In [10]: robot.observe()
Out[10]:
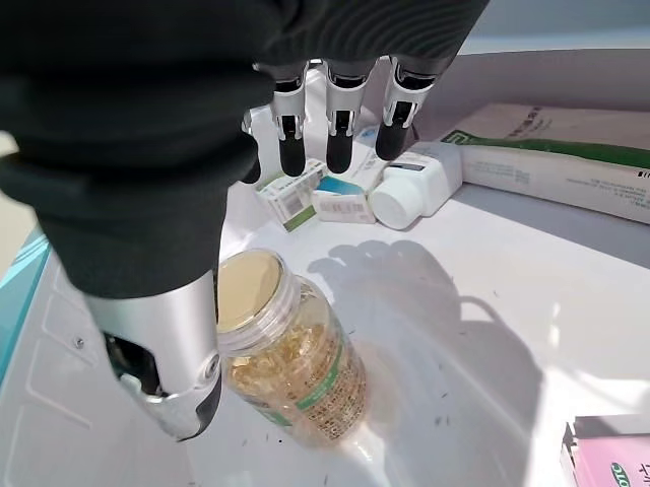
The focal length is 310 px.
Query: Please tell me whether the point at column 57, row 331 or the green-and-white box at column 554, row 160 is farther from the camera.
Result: The green-and-white box at column 554, row 160.
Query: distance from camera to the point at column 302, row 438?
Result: 148 mm.
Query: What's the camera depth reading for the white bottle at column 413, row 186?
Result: 245 mm.
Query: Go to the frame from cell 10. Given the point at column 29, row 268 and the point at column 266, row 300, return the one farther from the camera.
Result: The point at column 29, row 268.
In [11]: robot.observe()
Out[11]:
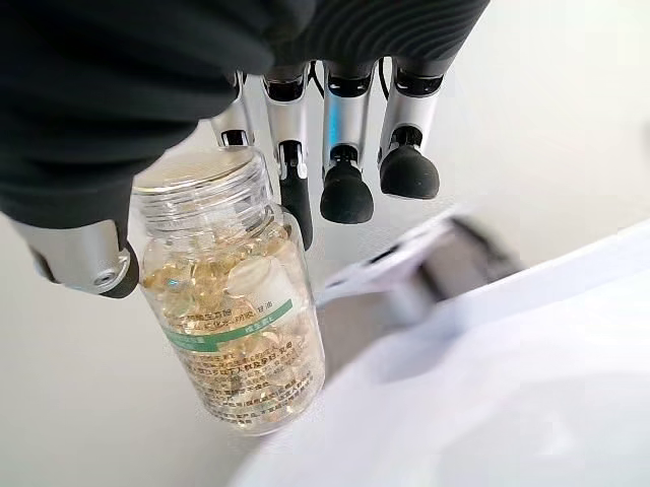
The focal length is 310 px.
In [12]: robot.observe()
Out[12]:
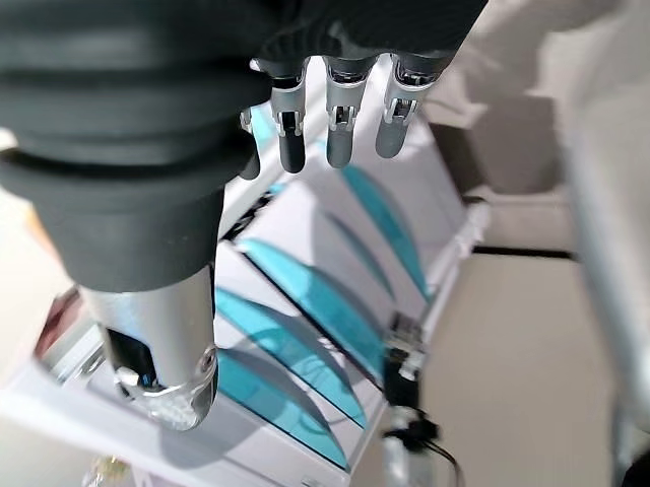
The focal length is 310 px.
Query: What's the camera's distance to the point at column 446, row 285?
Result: 768 mm.
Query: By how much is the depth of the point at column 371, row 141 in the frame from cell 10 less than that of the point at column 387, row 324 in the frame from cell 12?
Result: 340 mm.
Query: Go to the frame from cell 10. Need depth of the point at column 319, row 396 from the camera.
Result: 127 mm.
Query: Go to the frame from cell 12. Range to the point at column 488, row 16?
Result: 646 mm.
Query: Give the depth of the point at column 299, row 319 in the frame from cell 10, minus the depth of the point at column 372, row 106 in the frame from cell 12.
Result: -477 mm.
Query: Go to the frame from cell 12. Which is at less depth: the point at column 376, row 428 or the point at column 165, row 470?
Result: The point at column 165, row 470.
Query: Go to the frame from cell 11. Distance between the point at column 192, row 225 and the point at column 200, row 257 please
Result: 8 mm.
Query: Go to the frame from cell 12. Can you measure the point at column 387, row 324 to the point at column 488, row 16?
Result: 669 mm.
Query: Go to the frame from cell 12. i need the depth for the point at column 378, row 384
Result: 643 mm.
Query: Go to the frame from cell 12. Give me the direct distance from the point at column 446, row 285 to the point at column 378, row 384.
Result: 293 mm.
